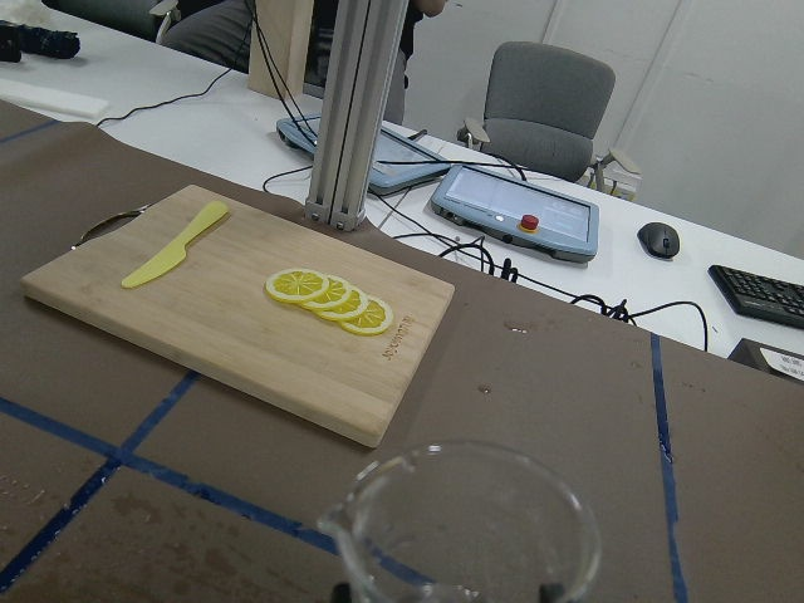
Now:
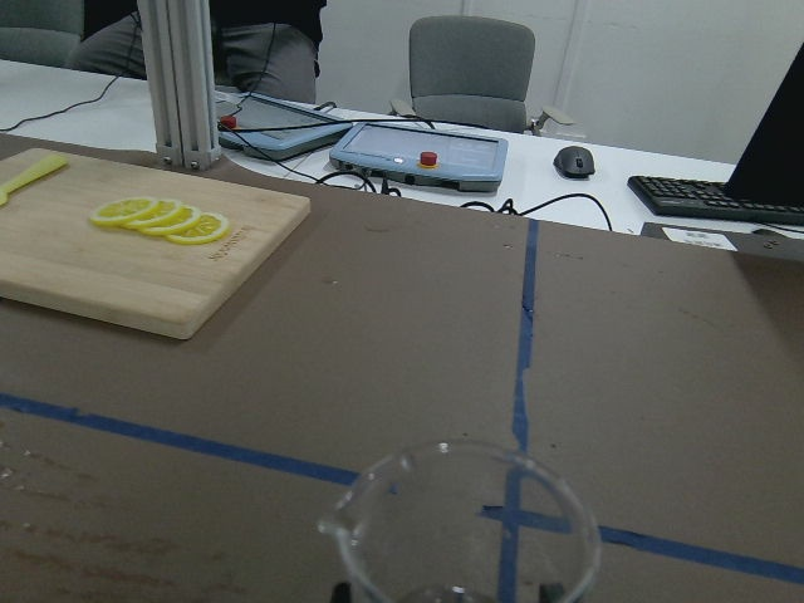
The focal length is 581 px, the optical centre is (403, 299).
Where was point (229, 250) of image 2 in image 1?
[397, 347]
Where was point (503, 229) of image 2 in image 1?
[628, 343]
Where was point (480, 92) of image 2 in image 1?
[551, 123]
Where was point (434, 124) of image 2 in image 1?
[524, 173]
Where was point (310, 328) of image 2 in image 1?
[479, 448]
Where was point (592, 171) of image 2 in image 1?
[676, 252]
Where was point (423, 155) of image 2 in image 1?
[525, 218]
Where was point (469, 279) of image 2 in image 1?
[608, 404]
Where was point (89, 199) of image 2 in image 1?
[259, 262]
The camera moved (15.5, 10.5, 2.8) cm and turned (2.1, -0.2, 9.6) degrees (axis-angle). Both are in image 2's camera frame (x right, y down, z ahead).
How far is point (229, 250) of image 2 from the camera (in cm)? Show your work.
Same point in image 1: (397, 347)
Lens distortion: small
With the camera's turn undone = (397, 347) rotated by (-2.1, 0.2, -9.6) degrees = (409, 369)
Parallax in x = 409 - 229 = 180 px
Pixels from centre = 409 - 403 = 6 px
Depth = (focal length · move right - pixels from centre · move ahead) / parallax = (581 · 15.5 - 6 · 2.8) / 180 = (9005.5 - 16.8) / 180 = 8988.7 / 180 = 49.9 cm
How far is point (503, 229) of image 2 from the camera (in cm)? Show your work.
Same point in image 1: (628, 343)
Lens distortion: small
With the camera's turn undone = (628, 343) rotated by (-2.1, 0.2, -9.6) degrees = (637, 326)
Parallax in x = 637 - 503 = 134 px
Pixels from centre = 637 - 403 = 234 px
Depth = (focal length · move right - pixels from centre · move ahead) / parallax = (581 · 15.5 - 234 · 2.8) / 134 = (9005.5 - 655.2) / 134 = 8350.3 / 134 = 62.3 cm
